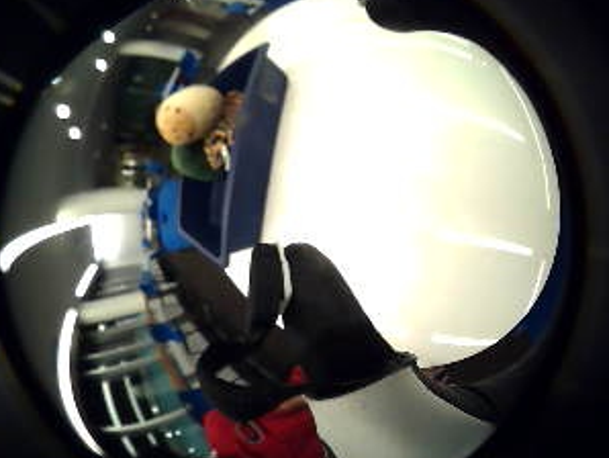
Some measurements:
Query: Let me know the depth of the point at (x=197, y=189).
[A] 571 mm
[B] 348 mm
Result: [B] 348 mm
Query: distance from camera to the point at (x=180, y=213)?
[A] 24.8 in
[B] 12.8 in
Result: [B] 12.8 in
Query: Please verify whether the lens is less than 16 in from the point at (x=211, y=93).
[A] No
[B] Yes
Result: [B] Yes
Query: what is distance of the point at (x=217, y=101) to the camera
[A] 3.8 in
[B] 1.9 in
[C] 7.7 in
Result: [C] 7.7 in
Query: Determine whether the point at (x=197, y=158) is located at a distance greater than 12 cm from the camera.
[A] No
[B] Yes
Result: [B] Yes
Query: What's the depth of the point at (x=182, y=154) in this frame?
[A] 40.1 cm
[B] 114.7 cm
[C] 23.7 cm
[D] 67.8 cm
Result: [C] 23.7 cm
